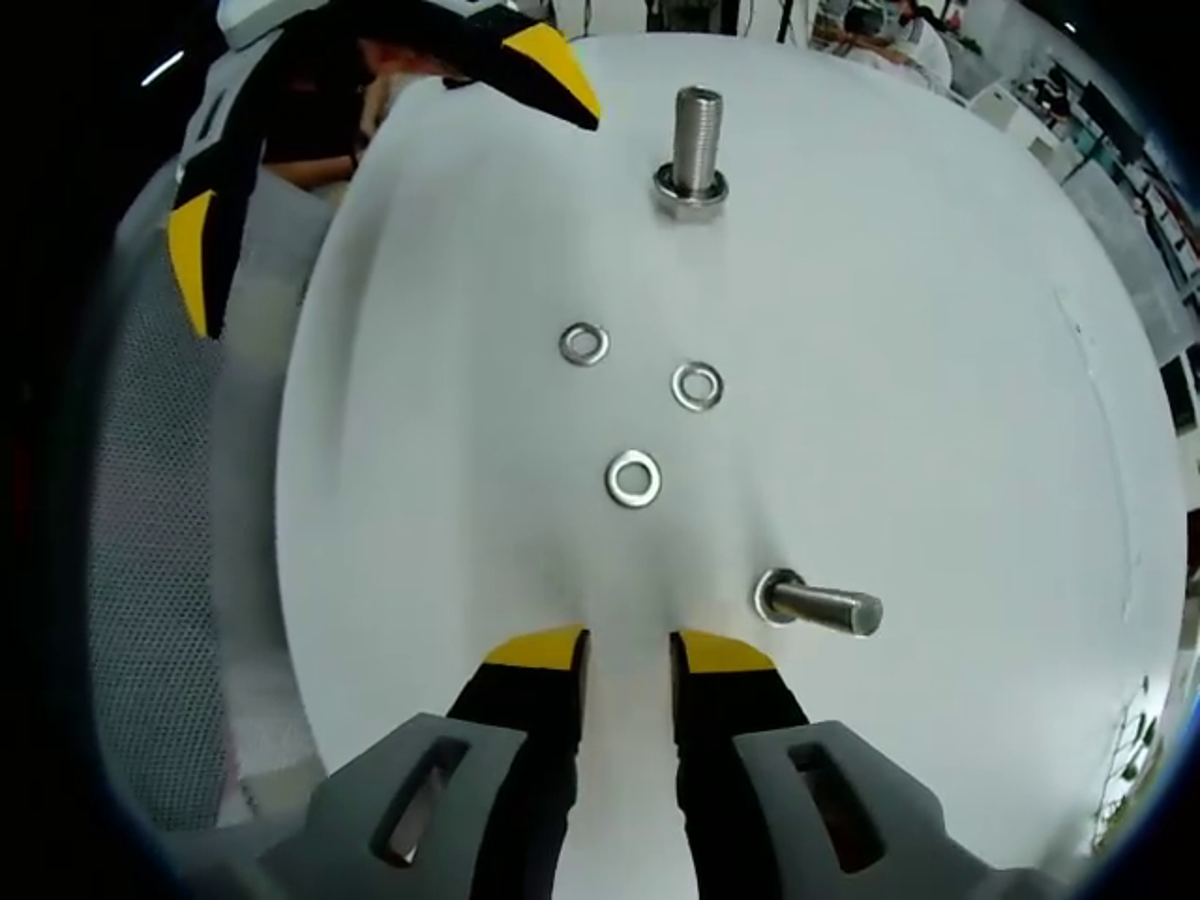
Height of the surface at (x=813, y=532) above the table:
0.000 m
